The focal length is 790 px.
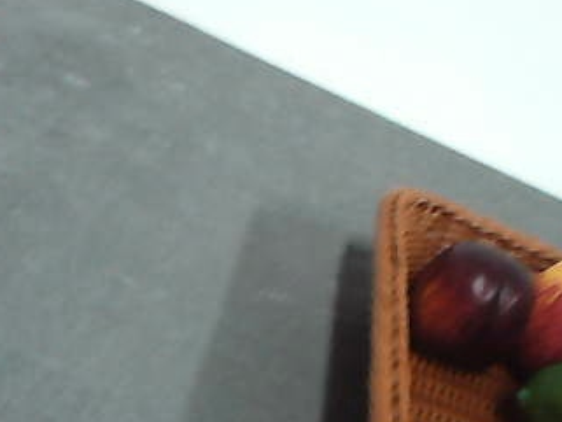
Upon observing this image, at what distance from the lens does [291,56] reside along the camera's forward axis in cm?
72.6

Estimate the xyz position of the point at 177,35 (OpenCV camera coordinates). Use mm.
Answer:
(-88, -149, 698)

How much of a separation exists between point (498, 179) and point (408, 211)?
0.321 metres

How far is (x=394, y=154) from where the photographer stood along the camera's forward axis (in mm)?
679

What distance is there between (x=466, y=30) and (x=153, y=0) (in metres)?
0.274

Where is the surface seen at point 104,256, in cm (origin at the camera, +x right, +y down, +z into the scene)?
(-8.6, 2.2, 38.7)

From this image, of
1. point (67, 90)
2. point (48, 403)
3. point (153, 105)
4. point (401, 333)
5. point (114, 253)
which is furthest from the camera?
point (153, 105)

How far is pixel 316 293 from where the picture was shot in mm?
438

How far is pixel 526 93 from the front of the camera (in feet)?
2.371

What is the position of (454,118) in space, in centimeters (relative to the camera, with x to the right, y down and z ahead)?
(16.0, -8.5, 73.9)

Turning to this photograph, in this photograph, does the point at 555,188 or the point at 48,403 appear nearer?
the point at 48,403

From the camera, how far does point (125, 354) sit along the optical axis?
1.101 feet

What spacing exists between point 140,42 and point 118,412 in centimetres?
40.6

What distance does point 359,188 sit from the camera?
0.591 metres

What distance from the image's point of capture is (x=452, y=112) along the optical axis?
0.736 metres

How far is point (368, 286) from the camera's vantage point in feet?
1.536

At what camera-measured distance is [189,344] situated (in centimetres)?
35.8

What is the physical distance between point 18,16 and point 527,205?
447mm

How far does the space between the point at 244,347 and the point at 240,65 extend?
1.257 feet

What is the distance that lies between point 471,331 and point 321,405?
3.36 inches

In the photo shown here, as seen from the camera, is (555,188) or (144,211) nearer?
(144,211)

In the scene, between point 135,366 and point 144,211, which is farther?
point 144,211

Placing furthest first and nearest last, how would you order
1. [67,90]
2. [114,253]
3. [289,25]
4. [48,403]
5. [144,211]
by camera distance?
[289,25] → [67,90] → [144,211] → [114,253] → [48,403]
